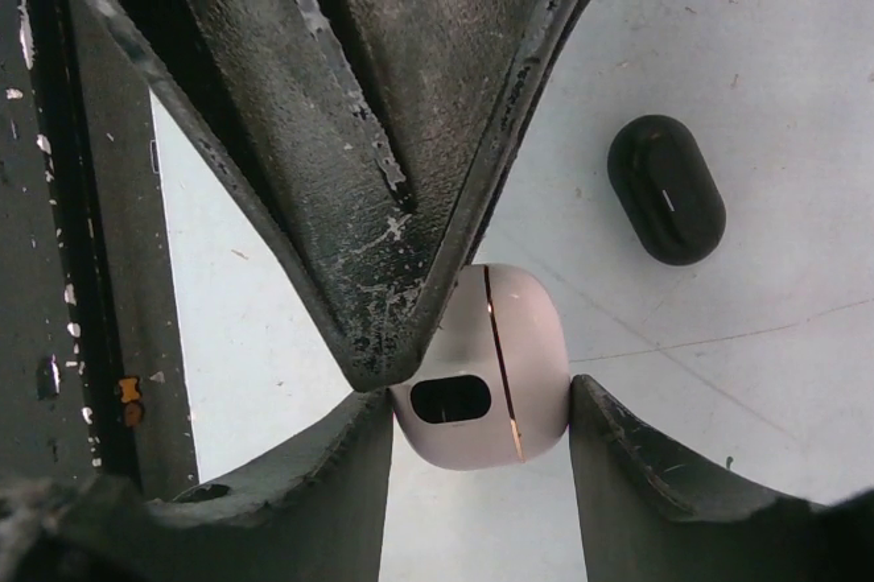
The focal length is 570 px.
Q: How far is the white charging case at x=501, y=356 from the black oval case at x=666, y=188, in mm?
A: 139
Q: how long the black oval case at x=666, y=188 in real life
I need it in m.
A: 0.065
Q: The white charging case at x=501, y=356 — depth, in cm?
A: 12.9
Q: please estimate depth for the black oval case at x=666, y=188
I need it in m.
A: 0.232
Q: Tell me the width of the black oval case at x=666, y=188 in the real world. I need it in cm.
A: 3.8
